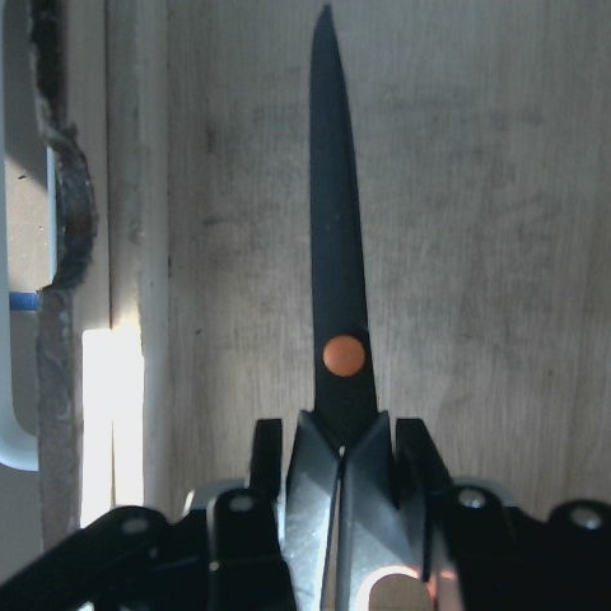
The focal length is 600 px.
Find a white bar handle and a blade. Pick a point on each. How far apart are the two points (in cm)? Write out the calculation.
White bar handle: at (1, 435), depth ≈ 19.1 cm
Blade: at (344, 400), depth ≈ 14.4 cm
Gap in the image plane ≈ 10.8 cm
Depth gap = 19.1 - 14.4 = 4.7 cm
Distance = √(gap in the image plane² + depth gap²) = √(10.8² + 4.7²) = 11.8 cm
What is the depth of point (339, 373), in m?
0.143
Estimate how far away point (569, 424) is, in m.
0.227
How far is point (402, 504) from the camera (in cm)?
13.5
